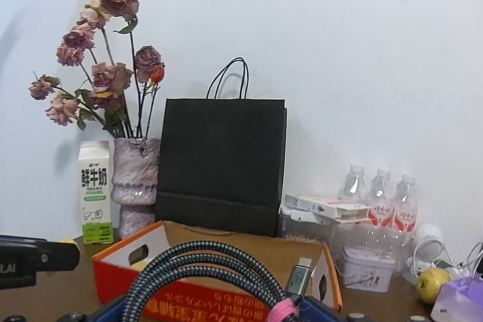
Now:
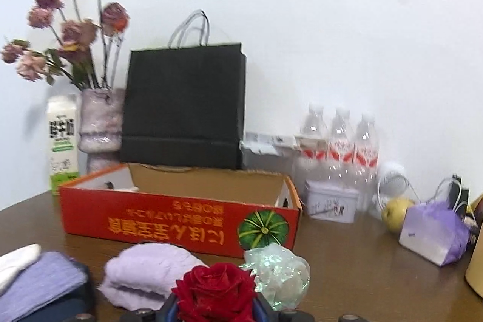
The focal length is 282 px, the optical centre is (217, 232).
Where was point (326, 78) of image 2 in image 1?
[368, 135]
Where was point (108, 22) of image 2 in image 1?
[142, 68]
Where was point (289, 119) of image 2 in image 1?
[329, 178]
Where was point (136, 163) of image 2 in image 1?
[171, 222]
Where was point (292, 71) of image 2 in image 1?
[334, 127]
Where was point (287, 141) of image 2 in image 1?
[329, 211]
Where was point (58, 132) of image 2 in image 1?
[90, 181]
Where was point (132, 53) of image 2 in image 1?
[168, 101]
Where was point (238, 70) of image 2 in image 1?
[280, 129]
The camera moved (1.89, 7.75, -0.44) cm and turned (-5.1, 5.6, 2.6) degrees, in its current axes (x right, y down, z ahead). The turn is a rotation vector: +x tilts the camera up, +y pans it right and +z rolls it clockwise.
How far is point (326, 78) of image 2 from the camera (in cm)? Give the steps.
Match in image 1: (368, 135)
Lens distortion: too large to triangulate
Estimated depth ~ 53.8 cm
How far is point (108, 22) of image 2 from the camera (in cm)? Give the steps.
Match in image 1: (142, 68)
Lens distortion: too large to triangulate
Estimated depth ~ 40.6 cm
